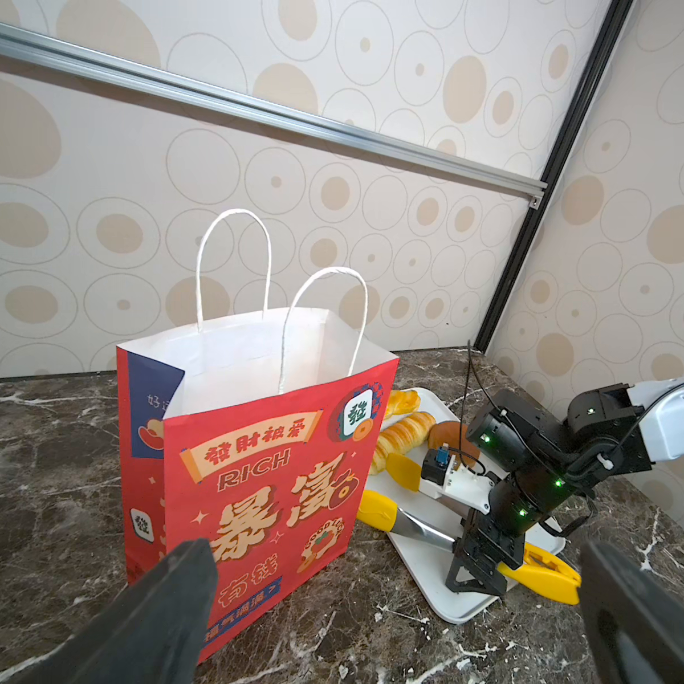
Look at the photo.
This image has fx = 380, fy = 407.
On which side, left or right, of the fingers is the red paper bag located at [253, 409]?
left
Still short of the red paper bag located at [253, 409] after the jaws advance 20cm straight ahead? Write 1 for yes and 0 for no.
0
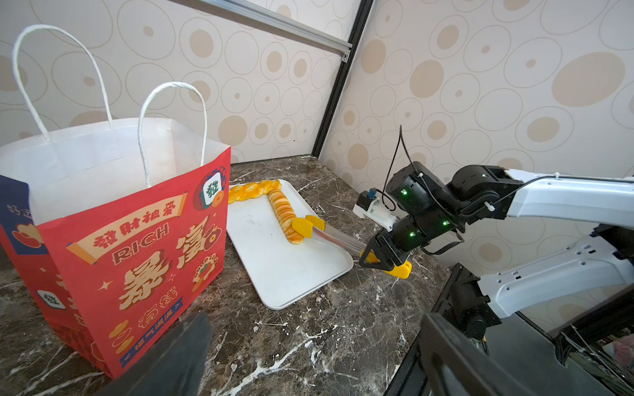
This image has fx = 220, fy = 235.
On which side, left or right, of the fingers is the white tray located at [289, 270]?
left
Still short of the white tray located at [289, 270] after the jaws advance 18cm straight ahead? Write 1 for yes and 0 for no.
1
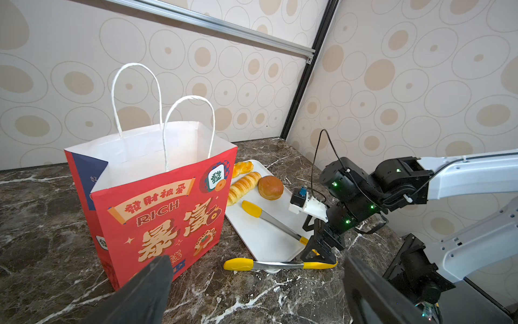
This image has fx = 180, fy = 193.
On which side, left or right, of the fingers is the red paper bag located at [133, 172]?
left
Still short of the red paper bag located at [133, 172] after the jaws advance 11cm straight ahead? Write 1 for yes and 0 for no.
1
